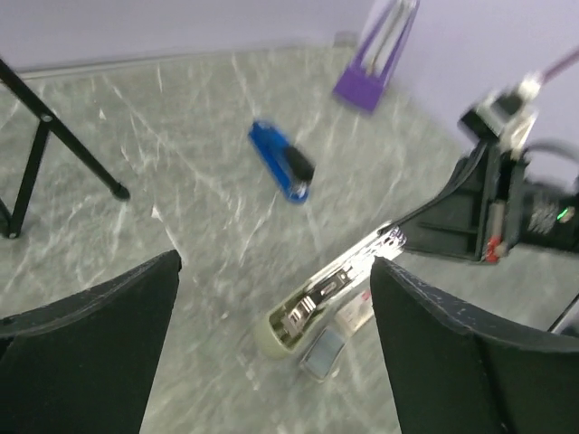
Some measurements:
Distance (the surface at (541, 218), the surface at (75, 230)):
47.6 centimetres.
camera range to the surface at (541, 218):
28.1 centimetres.
the surface at (337, 227) camera depth:
52.7 centimetres.
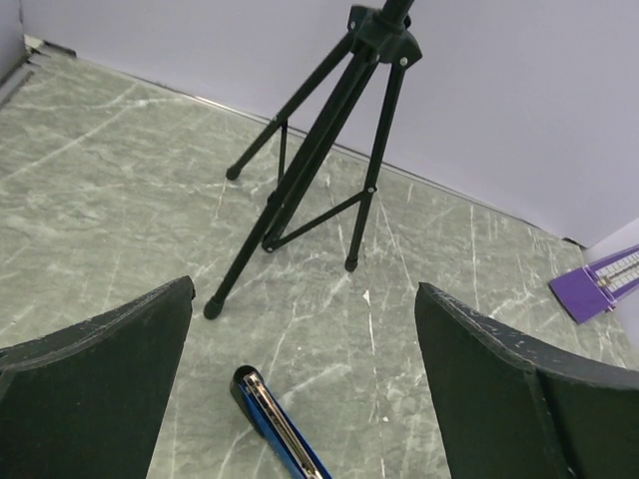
Distance (the surface at (231, 235), the surface at (438, 296)):
41.8 centimetres.
camera range to the surface at (181, 193):
51.6 centimetres.
the surface at (190, 248) camera depth:
47.3 centimetres.
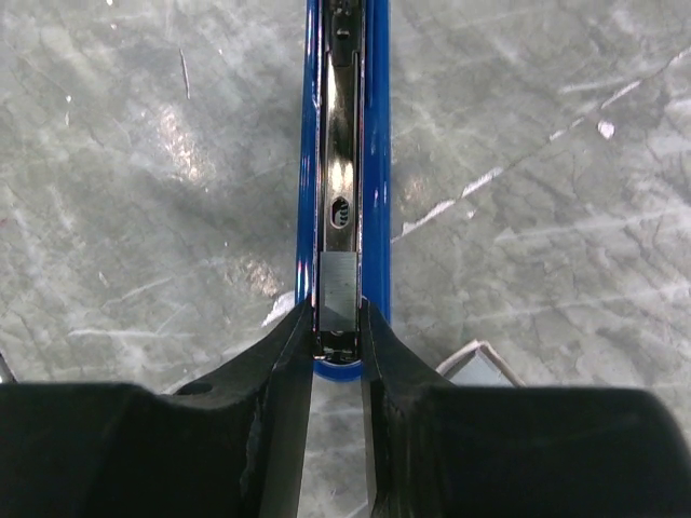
Distance (the surface at (420, 234), the surface at (285, 332)):
7.8 centimetres.
camera range to the surface at (168, 26):
17.5 centimetres.
the surface at (609, 452) camera depth:
3.1 centimetres.
